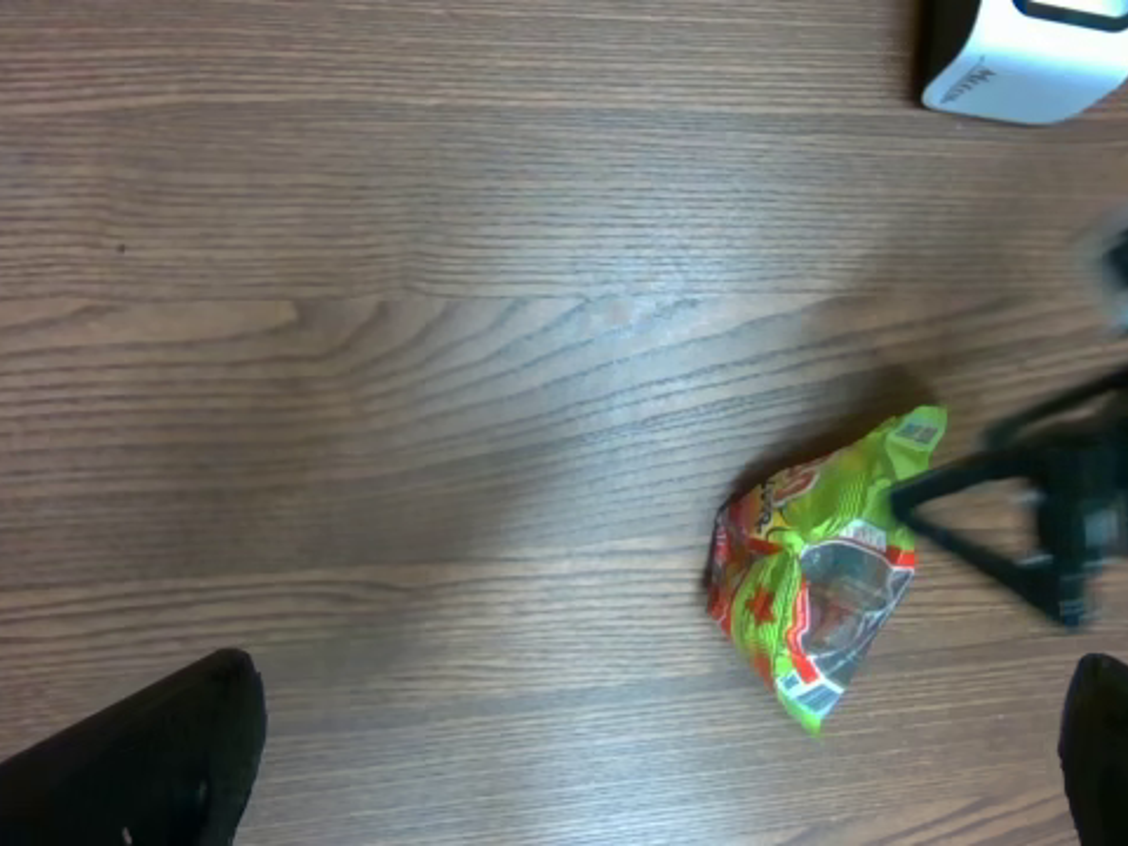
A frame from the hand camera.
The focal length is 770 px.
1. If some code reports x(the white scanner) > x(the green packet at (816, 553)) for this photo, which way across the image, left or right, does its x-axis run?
right
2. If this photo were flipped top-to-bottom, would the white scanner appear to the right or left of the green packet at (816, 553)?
right
